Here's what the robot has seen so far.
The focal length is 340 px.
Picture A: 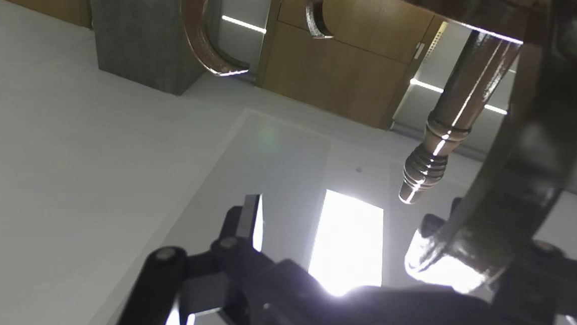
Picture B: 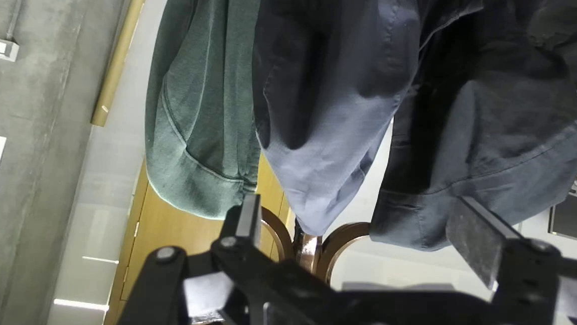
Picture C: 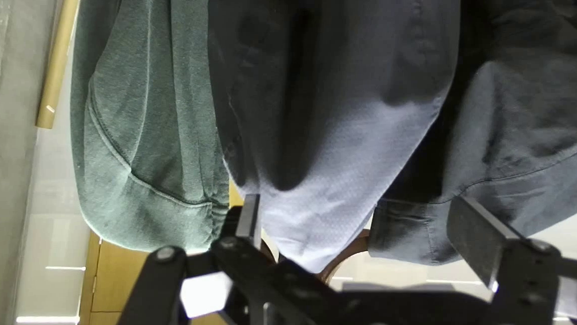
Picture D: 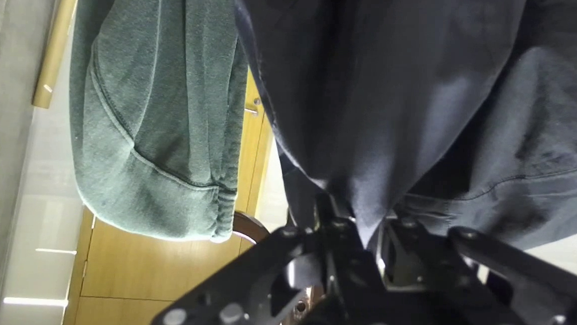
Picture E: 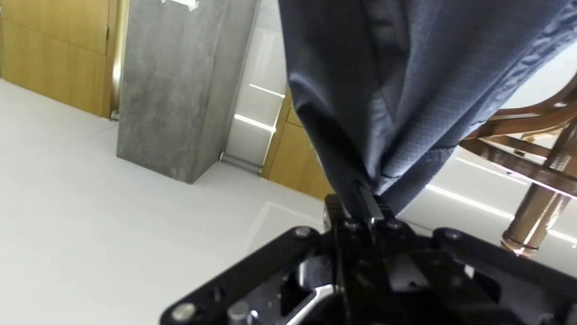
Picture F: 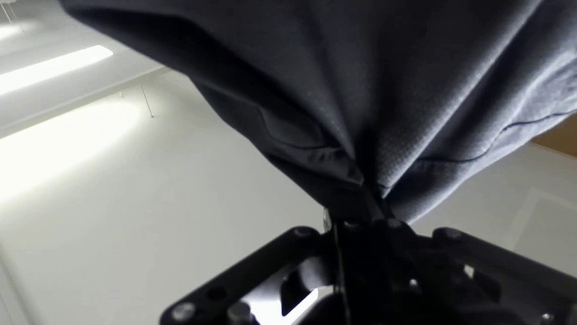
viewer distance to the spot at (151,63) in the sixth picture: 2.09 meters
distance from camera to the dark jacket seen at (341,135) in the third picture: 0.14 meters
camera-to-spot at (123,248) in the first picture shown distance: 1.35 meters
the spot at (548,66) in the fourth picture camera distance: 0.24 meters
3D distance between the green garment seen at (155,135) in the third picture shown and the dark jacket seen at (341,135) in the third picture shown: 0.21 meters
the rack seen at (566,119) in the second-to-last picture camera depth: 0.40 meters
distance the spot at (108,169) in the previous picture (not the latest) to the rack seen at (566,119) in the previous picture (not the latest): 2.38 meters
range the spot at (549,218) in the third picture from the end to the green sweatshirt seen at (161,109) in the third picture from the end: 0.31 meters
